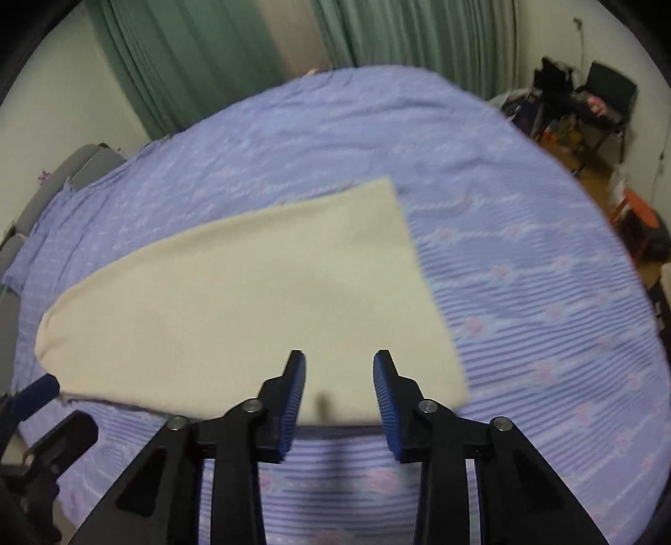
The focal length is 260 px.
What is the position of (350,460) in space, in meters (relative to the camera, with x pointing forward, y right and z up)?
(0.149, 0.007, -0.118)

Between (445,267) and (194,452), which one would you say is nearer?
(194,452)

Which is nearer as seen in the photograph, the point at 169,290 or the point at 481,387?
the point at 481,387

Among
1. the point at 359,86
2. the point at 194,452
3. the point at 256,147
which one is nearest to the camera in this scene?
the point at 194,452

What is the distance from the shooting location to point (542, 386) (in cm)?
14.3

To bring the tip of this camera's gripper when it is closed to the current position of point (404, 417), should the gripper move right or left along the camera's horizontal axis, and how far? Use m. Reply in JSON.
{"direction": "right", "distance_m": 0.020}

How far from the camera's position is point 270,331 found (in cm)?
21.2

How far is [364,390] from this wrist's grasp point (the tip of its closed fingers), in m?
0.046

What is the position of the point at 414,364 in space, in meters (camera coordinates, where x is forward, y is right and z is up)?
(0.162, 0.050, -0.051)

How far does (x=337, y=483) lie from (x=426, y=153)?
0.407m

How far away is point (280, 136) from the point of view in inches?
17.89

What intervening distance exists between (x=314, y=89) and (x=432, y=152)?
2.073ft

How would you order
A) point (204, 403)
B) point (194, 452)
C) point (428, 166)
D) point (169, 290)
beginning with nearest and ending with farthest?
point (194, 452) → point (204, 403) → point (169, 290) → point (428, 166)

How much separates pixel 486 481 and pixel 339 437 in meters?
0.127

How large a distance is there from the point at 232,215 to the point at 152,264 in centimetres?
14.6

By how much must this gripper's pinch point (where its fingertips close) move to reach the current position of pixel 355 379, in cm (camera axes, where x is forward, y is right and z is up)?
(3.8, 0.9, -2.5)

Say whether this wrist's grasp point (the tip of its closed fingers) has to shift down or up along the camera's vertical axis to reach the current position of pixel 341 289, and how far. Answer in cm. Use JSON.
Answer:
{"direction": "up", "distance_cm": 3.5}

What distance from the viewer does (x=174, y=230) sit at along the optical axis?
0.350m

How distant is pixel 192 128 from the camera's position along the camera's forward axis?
92.1 centimetres

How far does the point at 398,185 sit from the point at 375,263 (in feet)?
0.419

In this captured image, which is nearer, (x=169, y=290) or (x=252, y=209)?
(x=169, y=290)

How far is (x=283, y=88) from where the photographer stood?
846 millimetres

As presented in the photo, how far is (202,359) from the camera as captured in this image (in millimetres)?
207

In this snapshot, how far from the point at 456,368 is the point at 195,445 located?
15.2cm

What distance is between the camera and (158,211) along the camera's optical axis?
413 mm

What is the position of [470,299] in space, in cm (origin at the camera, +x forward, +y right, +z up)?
(19.9, 11.0, -1.0)

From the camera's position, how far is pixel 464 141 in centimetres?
34.6
